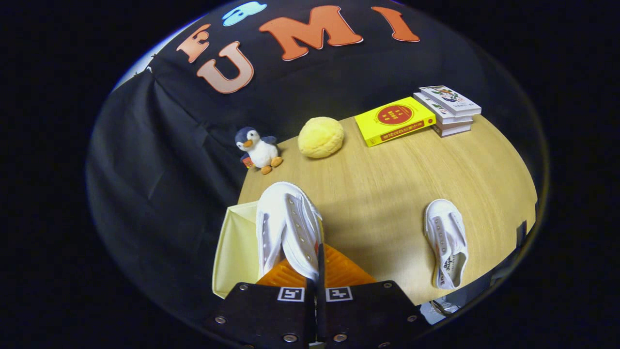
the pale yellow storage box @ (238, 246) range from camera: 0.323 m.
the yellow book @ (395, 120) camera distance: 0.442 m.
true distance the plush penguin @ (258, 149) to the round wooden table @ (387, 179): 0.477 m.
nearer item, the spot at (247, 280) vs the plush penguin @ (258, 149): The spot at (247, 280).
